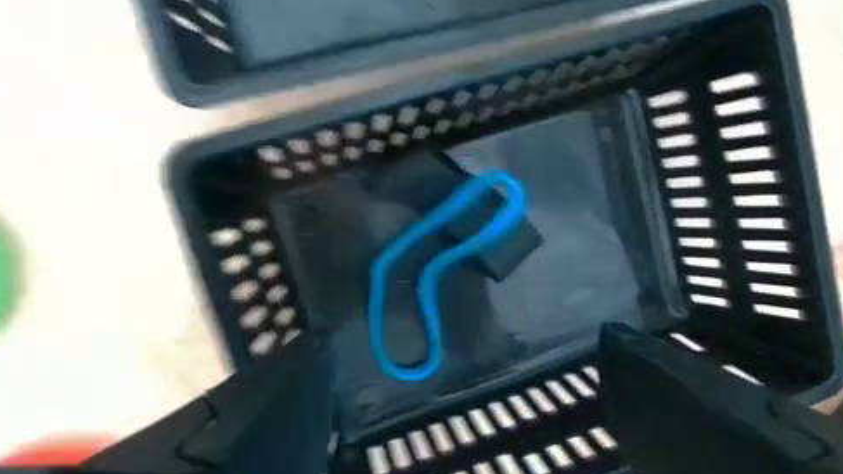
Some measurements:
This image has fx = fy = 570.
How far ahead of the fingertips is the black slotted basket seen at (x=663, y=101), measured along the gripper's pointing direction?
approx. 3.6 inches
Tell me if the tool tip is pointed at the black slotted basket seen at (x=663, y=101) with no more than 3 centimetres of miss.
nope
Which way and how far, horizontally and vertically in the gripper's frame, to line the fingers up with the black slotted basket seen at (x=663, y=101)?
2.6 inches to the right; 1.5 inches up
